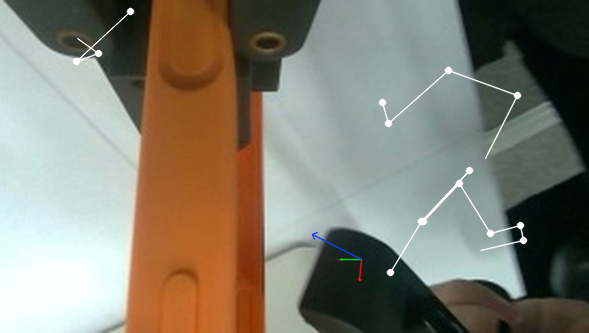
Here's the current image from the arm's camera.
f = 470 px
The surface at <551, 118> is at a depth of 53.7 inches.
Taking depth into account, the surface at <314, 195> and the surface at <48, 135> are 6.8 inches apart.
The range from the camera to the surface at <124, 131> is 9.8 inches.
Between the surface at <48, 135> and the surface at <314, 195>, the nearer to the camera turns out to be the surface at <48, 135>.
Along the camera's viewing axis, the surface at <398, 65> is 10.6 inches out.
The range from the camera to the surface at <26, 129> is 9.0 inches.
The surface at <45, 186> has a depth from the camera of 10.1 inches.
